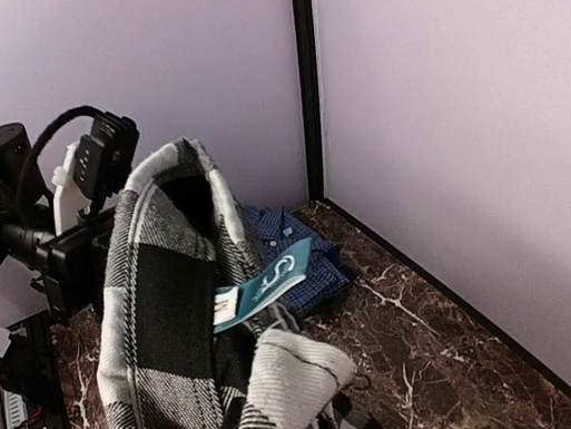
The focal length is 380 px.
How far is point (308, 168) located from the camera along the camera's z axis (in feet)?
3.15

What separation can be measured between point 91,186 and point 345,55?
0.62 meters

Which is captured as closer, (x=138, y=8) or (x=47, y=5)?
(x=47, y=5)

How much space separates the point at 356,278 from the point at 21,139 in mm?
632

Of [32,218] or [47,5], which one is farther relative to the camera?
[47,5]

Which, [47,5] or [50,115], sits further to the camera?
[50,115]

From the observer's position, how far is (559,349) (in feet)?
1.66

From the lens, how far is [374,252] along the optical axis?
2.601ft

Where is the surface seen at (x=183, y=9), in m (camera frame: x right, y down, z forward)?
(-0.180, -0.372, 0.606)

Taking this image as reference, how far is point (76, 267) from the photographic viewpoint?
220mm

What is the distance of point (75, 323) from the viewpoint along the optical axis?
680mm

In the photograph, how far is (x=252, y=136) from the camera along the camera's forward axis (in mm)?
826

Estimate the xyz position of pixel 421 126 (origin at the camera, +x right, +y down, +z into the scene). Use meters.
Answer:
(0.237, -0.152, 0.624)

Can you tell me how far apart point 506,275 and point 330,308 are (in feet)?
1.07

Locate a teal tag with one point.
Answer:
(264, 283)

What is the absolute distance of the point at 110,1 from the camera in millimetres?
527

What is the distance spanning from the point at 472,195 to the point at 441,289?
0.21 m

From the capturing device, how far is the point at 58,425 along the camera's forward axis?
0.49 metres
